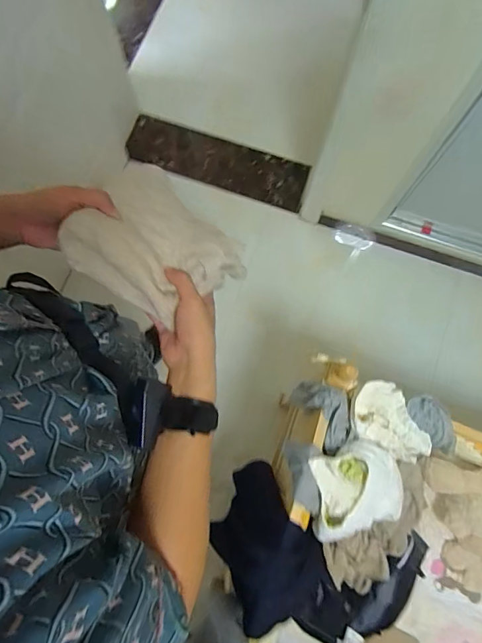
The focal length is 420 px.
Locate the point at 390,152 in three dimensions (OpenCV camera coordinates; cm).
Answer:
(48.9, -55.0, 137.6)

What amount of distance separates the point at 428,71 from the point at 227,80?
1.024 meters

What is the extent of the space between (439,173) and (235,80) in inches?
40.19

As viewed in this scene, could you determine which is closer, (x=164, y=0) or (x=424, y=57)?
(x=424, y=57)

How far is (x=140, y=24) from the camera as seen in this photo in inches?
77.17

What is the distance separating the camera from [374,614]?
33.99 inches

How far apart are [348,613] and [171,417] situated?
71.1cm

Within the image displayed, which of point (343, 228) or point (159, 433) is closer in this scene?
point (159, 433)

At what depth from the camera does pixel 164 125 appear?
178.5cm

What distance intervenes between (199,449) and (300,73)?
1768 millimetres

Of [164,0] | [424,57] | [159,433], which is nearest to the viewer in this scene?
[159,433]

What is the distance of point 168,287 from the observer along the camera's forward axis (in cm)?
50.2

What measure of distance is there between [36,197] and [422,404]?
0.728 metres

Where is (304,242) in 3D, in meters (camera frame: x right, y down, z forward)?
(0.266, -0.330, 1.775)

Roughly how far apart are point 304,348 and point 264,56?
4.322ft

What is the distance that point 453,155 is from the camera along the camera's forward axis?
1278 mm

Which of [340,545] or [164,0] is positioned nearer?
[340,545]

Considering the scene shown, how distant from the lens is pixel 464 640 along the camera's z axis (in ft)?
2.988

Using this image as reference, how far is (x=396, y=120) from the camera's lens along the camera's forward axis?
128.3cm

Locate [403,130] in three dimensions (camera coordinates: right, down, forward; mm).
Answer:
(499, -584, 1294)

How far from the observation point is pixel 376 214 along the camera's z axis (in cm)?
156.9

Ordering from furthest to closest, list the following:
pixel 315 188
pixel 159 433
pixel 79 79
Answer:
pixel 315 188, pixel 79 79, pixel 159 433

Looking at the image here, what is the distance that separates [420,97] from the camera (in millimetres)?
1181
